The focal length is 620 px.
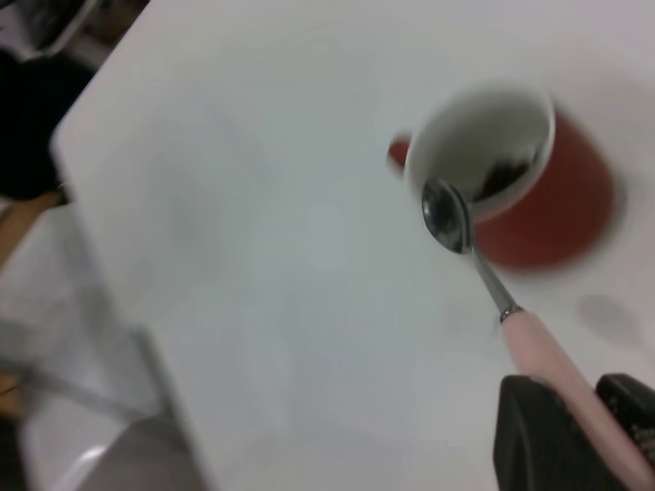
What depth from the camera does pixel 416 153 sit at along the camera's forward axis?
326 millimetres

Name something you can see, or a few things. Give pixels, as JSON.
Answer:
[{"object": "pink spoon", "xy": [481, 264]}]

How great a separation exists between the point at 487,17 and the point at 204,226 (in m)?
0.298

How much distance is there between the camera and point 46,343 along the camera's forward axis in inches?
49.03

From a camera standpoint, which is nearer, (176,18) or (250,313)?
(250,313)

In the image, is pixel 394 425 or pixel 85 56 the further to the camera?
pixel 85 56

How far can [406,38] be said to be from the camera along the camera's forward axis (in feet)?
1.608

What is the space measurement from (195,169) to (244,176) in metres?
0.077

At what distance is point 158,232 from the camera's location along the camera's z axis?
622 mm

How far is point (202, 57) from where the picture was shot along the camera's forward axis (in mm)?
683

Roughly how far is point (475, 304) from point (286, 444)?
0.167m

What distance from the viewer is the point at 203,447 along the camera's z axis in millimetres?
485

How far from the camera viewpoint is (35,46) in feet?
4.117

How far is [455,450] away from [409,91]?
25.9cm

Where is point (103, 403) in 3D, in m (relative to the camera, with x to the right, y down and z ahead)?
(-0.371, 0.260, 1.067)

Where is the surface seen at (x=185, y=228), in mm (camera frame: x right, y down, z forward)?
(-130, -21, 594)

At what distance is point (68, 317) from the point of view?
1224mm

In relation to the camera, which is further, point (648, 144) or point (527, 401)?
point (648, 144)
